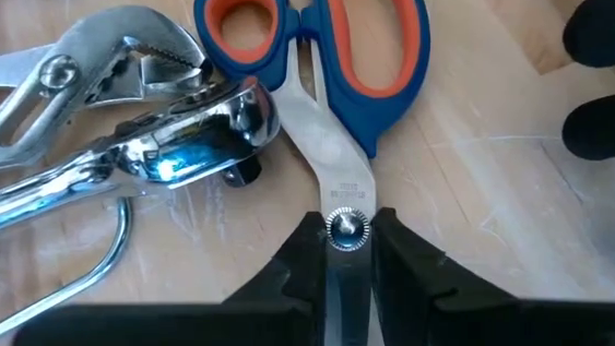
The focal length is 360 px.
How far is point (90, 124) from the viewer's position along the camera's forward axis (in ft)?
0.393

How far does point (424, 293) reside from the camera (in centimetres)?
6.5

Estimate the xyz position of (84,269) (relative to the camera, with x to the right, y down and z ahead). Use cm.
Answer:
(-6.5, 2.8, 10.4)

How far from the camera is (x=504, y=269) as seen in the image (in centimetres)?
10.1

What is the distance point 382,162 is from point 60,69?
108mm

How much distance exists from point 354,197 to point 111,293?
0.074 metres

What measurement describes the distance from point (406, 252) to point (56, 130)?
4.47 inches

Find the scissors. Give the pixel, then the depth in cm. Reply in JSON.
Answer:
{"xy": [333, 71], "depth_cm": 11.1}

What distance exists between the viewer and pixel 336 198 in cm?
10.4

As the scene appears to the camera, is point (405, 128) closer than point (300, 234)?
No

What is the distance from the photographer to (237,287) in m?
0.103

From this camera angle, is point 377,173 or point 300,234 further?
point 377,173

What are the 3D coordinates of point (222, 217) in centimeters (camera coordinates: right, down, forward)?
(-2.6, 1.4, 10.9)

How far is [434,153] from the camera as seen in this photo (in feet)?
0.363

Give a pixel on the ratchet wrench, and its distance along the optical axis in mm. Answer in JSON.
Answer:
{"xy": [175, 146], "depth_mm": 92}

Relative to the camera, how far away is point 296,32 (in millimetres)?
120

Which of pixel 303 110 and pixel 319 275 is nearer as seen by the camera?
pixel 319 275

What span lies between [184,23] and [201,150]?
0.068m

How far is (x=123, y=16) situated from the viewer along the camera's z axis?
118 millimetres
